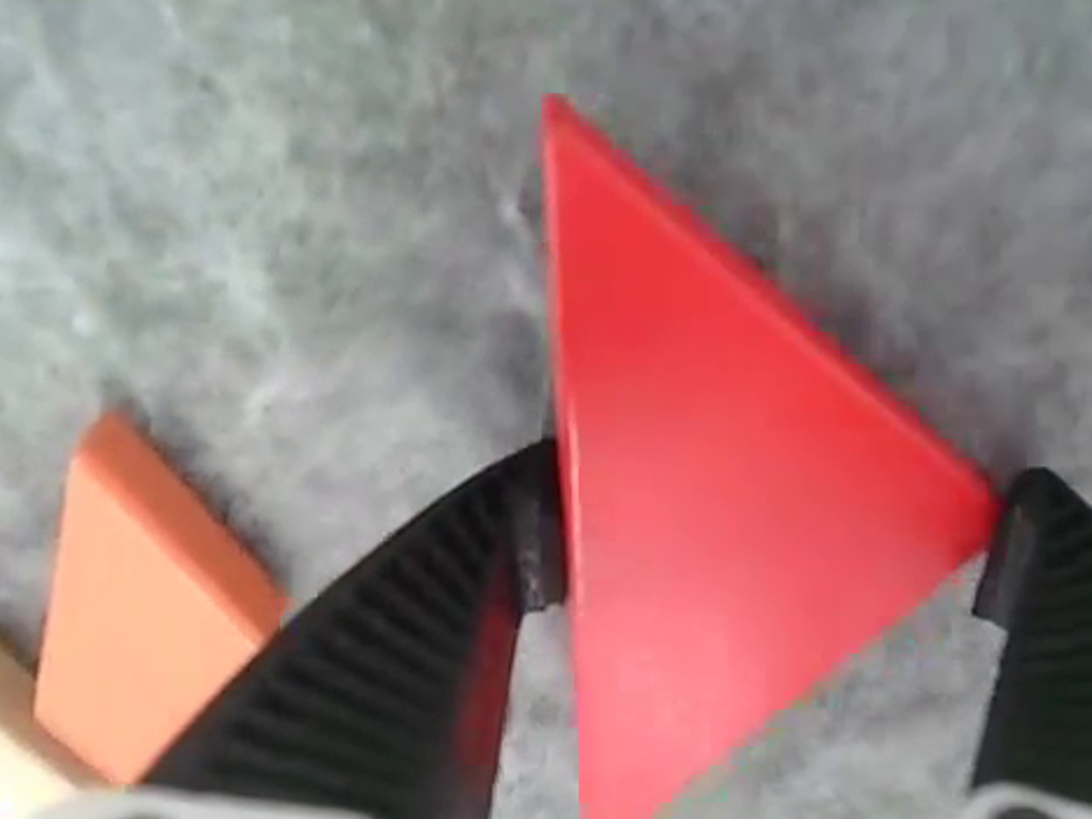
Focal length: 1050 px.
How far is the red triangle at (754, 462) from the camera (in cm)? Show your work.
Real size ~ 4.1 cm
Endpoints: (563, 474), (950, 450)
Apparent size = sqrt((950 - 563)**2 + (474 - 450)**2) = 388 px
Depth = focal length * real size / apparent size = 1050 * 4.1 / 388 = 11.1 cm
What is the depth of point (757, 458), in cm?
10.8
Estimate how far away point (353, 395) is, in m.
0.115
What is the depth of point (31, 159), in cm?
10.1
